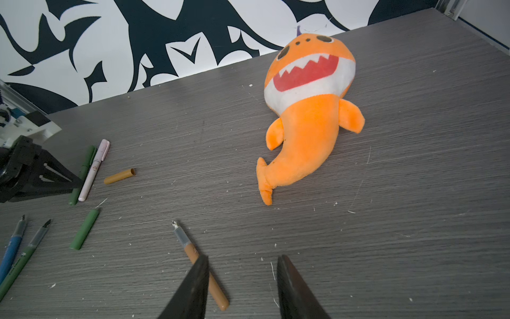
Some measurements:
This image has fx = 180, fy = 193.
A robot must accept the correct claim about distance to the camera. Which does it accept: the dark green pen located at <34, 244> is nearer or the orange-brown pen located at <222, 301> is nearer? The orange-brown pen is nearer.
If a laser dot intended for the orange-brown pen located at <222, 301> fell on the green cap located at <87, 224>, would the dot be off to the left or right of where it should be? Left.
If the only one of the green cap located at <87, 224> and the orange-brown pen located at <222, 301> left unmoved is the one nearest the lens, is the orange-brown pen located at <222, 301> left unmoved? Yes.
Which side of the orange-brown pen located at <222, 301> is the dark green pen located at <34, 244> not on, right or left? Right.
